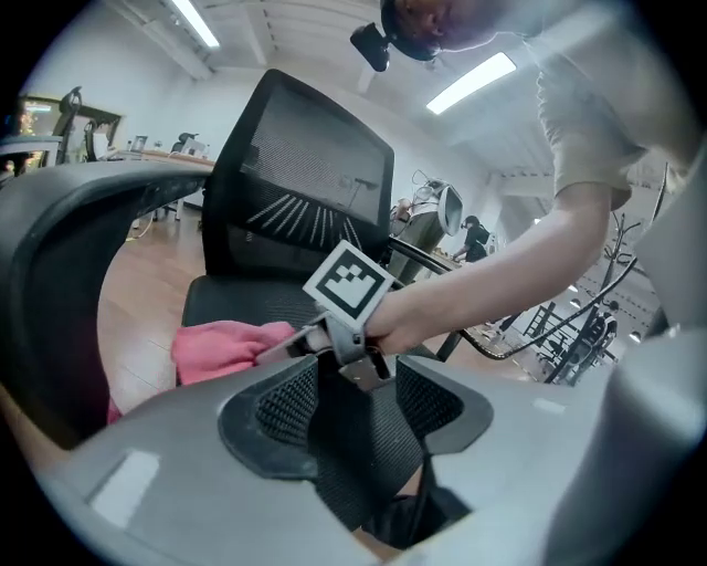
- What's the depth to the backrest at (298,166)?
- 12.3 inches.
